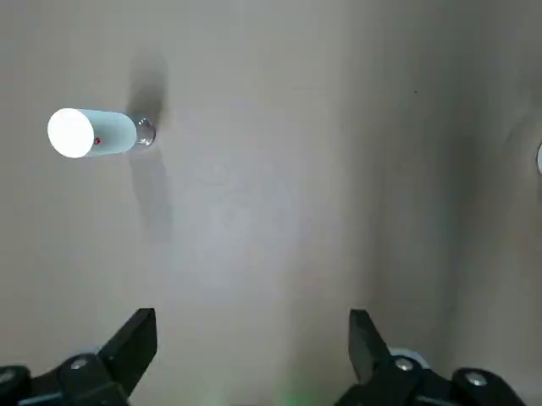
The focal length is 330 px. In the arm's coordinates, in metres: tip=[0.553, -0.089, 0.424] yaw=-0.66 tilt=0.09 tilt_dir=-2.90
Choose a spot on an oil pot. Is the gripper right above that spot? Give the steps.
Oil pot: pixel (91, 132)
Where the gripper would land: (285, 189)
Error right in the image ≈ -0.227 m
Error up in the image ≈ 0.095 m
Image right, in the arm's axes = (cos(yaw), sin(yaw)) = (cos(-0.66), sin(-0.66)) = (0.790, -0.613)
Image up, in the arm's axes = (-sin(yaw), cos(yaw)) = (0.613, 0.790)
Move = error right · image right + error up · image up = -0.227 · (0.790, -0.613) + 0.095 · (0.613, 0.790) = (-0.121, 0.214) m
Goal = tip + move = (0.553, -0.089) + (-0.121, 0.214) = (0.432, 0.125) m
Distance to move = √((-0.121)² + 0.214²) = 0.246 m
Lined up (within 0.02 m)? 0.246 ≥ 0.02, so no
